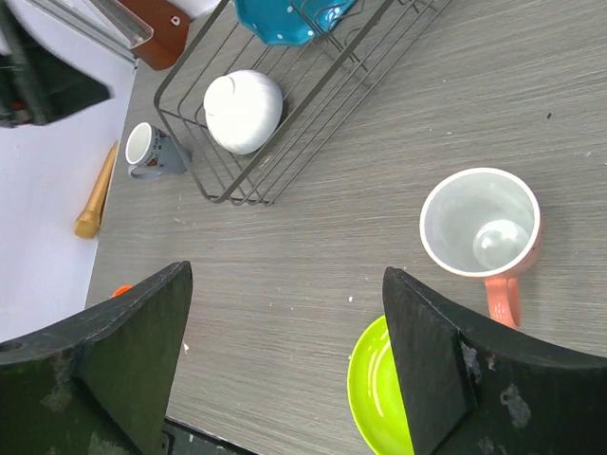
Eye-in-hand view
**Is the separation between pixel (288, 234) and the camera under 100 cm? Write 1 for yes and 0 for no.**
1

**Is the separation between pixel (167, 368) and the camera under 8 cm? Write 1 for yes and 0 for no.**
0

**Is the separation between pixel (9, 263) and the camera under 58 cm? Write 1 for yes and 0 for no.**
0

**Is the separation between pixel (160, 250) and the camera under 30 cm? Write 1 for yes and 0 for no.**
0

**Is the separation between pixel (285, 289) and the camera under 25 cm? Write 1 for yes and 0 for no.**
0

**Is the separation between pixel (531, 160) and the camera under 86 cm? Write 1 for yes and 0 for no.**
1

